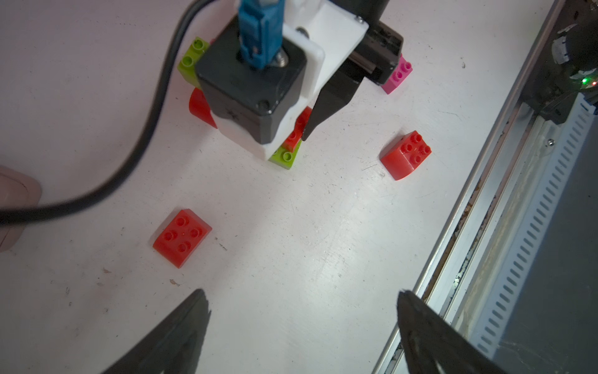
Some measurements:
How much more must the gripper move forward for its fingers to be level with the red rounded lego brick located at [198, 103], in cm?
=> 16.2 cm.
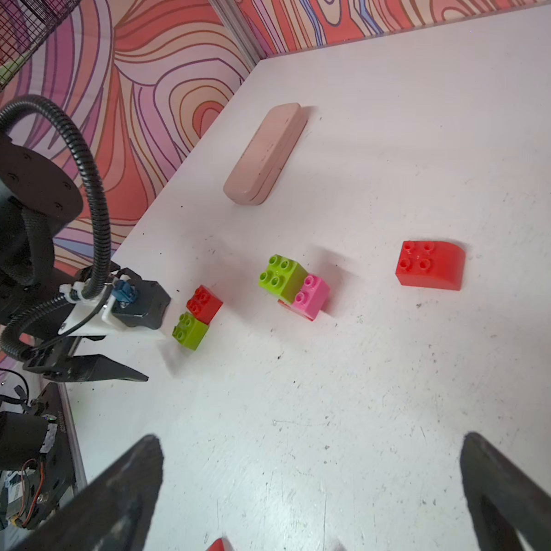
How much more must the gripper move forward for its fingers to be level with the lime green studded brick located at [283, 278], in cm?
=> 17.6 cm.
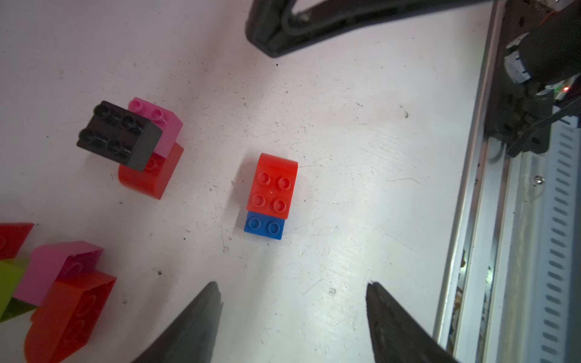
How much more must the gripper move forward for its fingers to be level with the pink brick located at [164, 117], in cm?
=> 9.3 cm.
